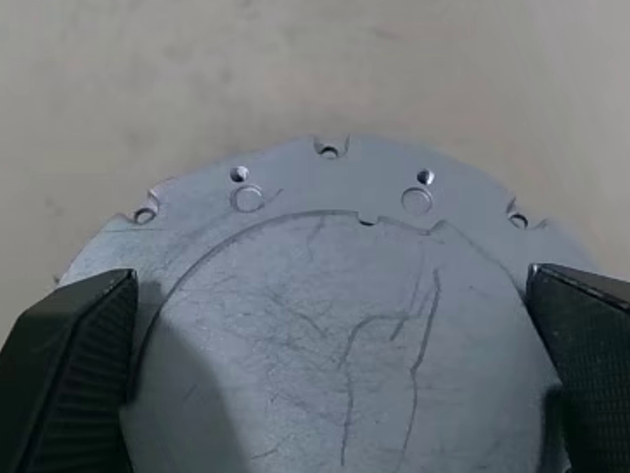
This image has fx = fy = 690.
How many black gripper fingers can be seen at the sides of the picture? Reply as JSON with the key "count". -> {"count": 2}
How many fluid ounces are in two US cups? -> Two US cups hold 16 US fluid ounces.
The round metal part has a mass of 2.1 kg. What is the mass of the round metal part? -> The round metal part has a mass of 2.1 kg.
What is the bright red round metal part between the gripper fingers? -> It's grey, not red.
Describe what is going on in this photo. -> A round grey metal part with notches and small holes along its rim sits between two black, textured gripper fingers. Its flat face has several dark scratches or lines on it. The background is a plain, blurry beige surface.
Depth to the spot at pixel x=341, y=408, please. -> 0.090 meters
